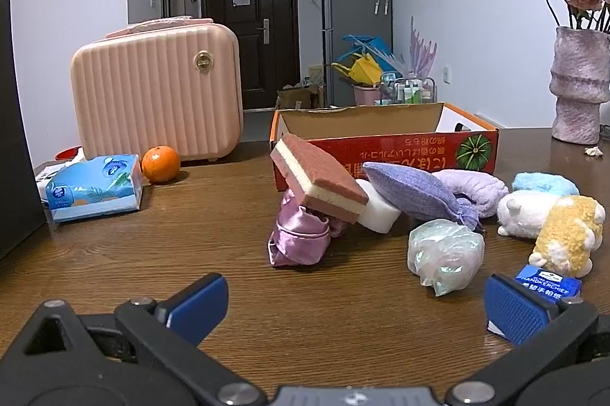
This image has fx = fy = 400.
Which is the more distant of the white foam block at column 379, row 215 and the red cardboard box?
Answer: The red cardboard box.
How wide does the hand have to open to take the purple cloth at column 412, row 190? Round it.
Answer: 5 cm.
